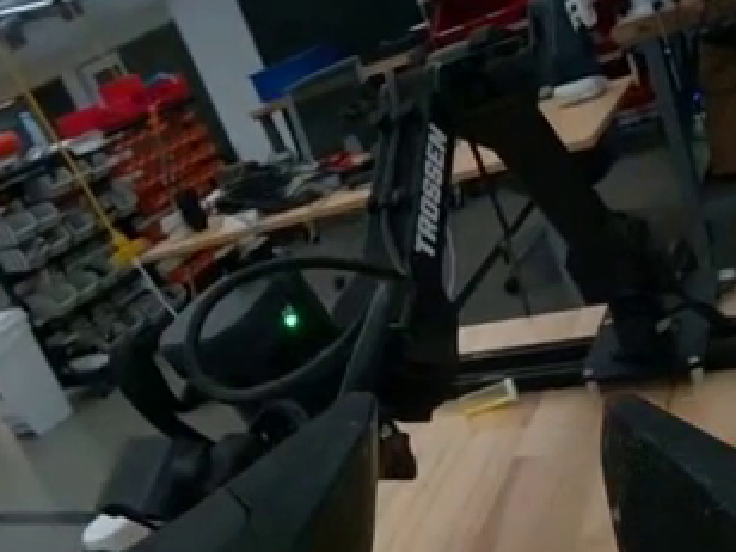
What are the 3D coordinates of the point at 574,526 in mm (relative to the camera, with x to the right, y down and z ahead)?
(171, 207, 619)

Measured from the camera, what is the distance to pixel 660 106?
2204 millimetres

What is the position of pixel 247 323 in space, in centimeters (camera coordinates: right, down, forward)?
(-5.3, 2.1, 35.0)

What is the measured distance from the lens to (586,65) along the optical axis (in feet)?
8.43

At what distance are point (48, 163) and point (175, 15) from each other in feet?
6.15

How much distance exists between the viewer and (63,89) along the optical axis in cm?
561.4

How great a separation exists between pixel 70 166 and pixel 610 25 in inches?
111.36

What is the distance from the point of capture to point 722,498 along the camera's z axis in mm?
71

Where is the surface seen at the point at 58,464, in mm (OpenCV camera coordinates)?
(-1353, 832, 3479)

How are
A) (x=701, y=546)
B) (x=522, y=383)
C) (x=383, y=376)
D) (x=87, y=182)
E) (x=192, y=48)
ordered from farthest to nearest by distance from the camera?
(x=192, y=48) > (x=87, y=182) > (x=522, y=383) > (x=383, y=376) > (x=701, y=546)

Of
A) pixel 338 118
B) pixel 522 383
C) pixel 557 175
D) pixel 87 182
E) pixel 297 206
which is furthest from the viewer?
pixel 87 182

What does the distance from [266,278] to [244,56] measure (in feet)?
17.43

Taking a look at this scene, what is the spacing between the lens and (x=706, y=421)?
2.211ft

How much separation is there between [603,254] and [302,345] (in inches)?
17.01

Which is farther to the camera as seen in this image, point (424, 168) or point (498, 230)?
point (498, 230)

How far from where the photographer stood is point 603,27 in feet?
7.88

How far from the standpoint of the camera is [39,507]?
313.1 centimetres

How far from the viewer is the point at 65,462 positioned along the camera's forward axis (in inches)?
137.13

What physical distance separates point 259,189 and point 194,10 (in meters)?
2.99

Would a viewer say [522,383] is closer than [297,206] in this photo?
Yes

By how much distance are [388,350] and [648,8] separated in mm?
2081

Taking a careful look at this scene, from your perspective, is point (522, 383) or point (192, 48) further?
point (192, 48)

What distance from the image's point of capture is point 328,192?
2.68 metres
